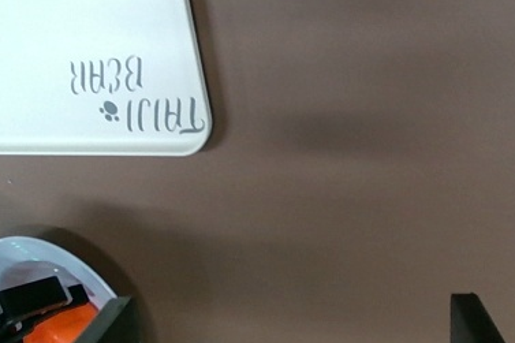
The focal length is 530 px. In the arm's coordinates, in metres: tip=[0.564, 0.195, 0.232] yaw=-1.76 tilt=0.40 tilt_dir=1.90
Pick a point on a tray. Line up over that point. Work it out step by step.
Tray: pixel (44, 38)
Going straight down, the gripper lands at: (427, 98)
Offset right in the picture ≈ -0.337 m
Offset up in the picture ≈ 0.028 m
Picture right, in the arm's axes = (cos(yaw), sin(yaw)) = (cos(-1.76), sin(-1.76)) = (-0.188, -0.982)
Picture up, in the arm's axes = (-sin(yaw), cos(yaw)) = (0.982, -0.188)
Move = offset right × picture right + offset up × picture up = -0.337 × (-0.188, -0.982) + 0.028 × (0.982, -0.188) = (0.091, 0.326) m
Target = tip + move = (0.564, 0.195) + (0.091, 0.326) = (0.655, 0.521) m
Length of the move = √(0.091² + 0.326²) = 0.338 m
Lined up before moving (within 0.02 m)? 0.338 ≥ 0.02, so no
